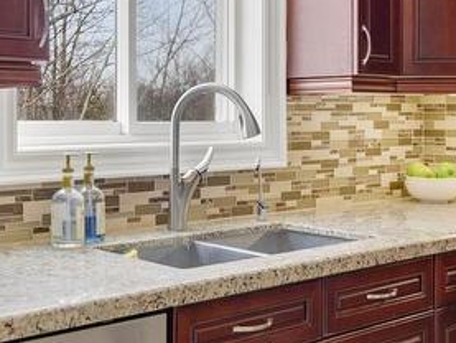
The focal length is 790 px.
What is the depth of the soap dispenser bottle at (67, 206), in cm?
202.9
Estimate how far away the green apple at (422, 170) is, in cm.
306.1
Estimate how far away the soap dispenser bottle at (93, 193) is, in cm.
208.2
